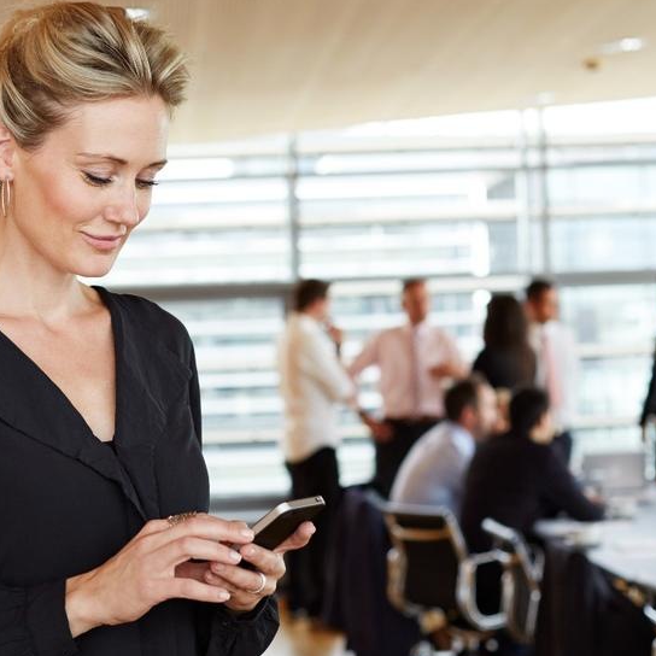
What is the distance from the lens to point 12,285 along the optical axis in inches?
63.3

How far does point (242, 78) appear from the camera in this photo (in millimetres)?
7236

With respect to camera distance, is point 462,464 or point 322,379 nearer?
point 462,464

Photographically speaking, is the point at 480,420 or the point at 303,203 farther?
the point at 303,203

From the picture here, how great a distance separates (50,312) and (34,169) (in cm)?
19

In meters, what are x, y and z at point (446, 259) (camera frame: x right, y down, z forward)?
(0.86, -0.50, 11.03)

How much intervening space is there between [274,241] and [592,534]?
5715mm

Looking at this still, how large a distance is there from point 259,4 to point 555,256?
606cm

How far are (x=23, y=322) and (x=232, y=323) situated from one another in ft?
30.4

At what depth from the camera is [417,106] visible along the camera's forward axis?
8708 mm

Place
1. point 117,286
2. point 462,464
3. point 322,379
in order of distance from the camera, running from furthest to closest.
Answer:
point 117,286, point 322,379, point 462,464

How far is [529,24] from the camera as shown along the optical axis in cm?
650

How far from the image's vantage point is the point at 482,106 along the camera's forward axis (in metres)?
8.98

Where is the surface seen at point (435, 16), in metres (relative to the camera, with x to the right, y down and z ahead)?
(0.43, -1.25, 6.06)

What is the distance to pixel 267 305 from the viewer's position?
1092 centimetres

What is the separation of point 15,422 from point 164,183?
30.9 ft

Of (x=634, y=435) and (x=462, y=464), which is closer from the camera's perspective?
(x=462, y=464)

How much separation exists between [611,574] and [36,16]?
12.2 ft

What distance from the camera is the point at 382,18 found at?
597 cm

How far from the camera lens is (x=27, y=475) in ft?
4.89

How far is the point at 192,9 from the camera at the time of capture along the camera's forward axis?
17.3 feet

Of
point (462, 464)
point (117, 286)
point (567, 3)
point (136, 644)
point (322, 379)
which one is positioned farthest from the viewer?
point (117, 286)

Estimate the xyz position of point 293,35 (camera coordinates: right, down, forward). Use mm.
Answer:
(-140, -1188, 6154)
